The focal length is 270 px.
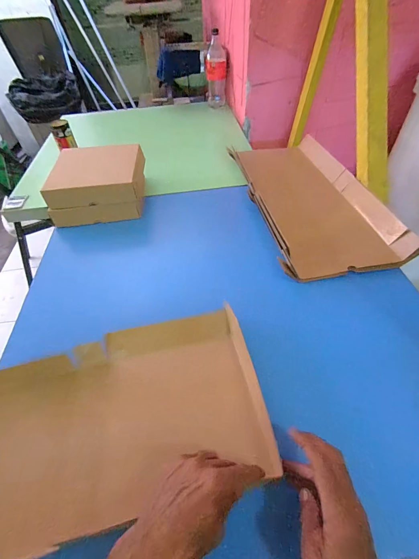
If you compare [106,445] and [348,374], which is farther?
[348,374]

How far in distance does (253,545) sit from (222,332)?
0.28 meters

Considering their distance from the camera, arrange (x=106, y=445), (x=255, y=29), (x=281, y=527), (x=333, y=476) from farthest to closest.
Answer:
(x=255, y=29)
(x=106, y=445)
(x=281, y=527)
(x=333, y=476)

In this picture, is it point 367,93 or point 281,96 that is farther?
point 281,96

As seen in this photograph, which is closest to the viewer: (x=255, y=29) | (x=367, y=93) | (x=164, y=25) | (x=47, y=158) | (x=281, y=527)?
(x=281, y=527)

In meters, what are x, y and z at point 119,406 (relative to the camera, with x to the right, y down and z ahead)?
(-0.142, 0.200, 0.430)

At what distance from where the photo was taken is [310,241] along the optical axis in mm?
750

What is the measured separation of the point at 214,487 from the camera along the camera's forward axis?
271 millimetres

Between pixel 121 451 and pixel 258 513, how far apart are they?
0.658 ft

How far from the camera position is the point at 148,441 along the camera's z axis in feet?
1.32

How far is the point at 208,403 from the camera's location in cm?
42.9

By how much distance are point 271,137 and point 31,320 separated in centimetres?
109.0

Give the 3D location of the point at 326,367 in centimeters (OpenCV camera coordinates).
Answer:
(31.3, 23.5, 72.7)

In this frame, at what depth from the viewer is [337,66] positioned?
3.226 ft

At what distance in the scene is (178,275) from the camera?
0.90 meters

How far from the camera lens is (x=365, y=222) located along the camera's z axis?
0.66 metres

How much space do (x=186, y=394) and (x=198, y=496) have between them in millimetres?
181

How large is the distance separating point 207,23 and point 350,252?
5.491 feet

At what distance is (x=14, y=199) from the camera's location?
84.4 centimetres

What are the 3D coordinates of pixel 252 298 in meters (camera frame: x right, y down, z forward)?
(0.140, 0.063, 0.884)

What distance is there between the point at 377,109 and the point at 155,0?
1.44m

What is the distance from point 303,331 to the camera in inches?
30.79
